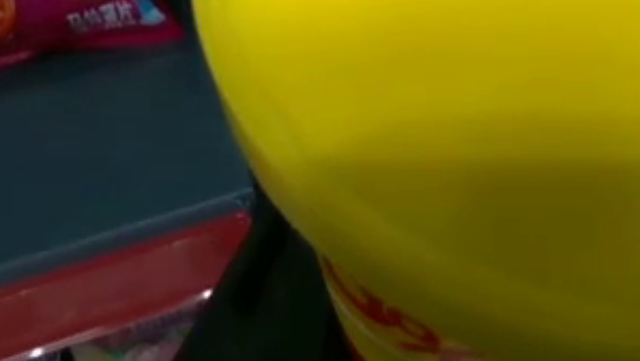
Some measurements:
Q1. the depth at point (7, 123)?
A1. The range from the camera to point (7, 123) is 0.448 meters.

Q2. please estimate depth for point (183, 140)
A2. Point (183, 140) sits 0.410 meters from the camera.

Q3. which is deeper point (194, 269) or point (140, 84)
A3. Between point (194, 269) and point (140, 84), the greater distance from the camera belongs to point (140, 84).

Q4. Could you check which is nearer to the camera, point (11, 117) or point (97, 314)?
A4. Looking at point (11, 117) and point (97, 314), the camera sits closer to point (97, 314).

